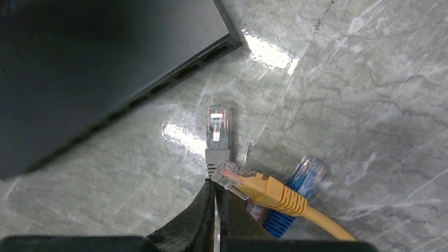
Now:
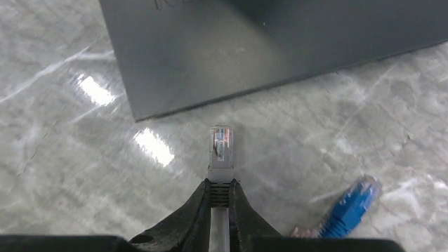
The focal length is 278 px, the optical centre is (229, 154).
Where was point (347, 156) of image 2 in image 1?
[199, 176]
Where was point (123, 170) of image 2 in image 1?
[46, 227]
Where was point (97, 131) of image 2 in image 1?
[21, 202]
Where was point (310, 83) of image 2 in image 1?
[144, 120]
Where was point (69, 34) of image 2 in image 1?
out of view
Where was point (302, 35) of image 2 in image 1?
[87, 96]
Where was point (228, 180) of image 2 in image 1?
moved
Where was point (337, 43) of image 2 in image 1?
[114, 93]
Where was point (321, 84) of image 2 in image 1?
[153, 118]
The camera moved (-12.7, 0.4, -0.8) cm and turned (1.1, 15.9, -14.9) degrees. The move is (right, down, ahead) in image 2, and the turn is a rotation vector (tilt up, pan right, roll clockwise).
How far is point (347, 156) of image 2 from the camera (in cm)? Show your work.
In image 1: (199, 176)
Lens distortion: small
Without the rotation = (199, 176) rotated by (-1.1, -15.9, 14.9) degrees = (111, 164)
Disparity in x = 111 - 347 = -236 px
Pixels from centre = 111 - 229 = -118 px
Depth = (focal length · move right - pixels from centre · move ahead) / disparity = (278 · (-12.7) - (-118) · (-0.8)) / (-236) = (-3530.6 - 94.4) / (-236) = -3625 / (-236) = 15.4 cm
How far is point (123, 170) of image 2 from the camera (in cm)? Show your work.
In image 1: (46, 227)
Lens distortion: small
Without the rotation = (46, 227) rotated by (-1.1, -15.9, 14.9) degrees = (-114, 179)
Disparity in x = -114 - 123 = -237 px
Pixels from centre = -114 - 229 = -343 px
Depth = (focal length · move right - pixels from centre · move ahead) / disparity = (278 · (-12.7) - (-343) · (-0.8)) / (-237) = (-3530.6 - 274.4) / (-237) = -3805 / (-237) = 16.1 cm
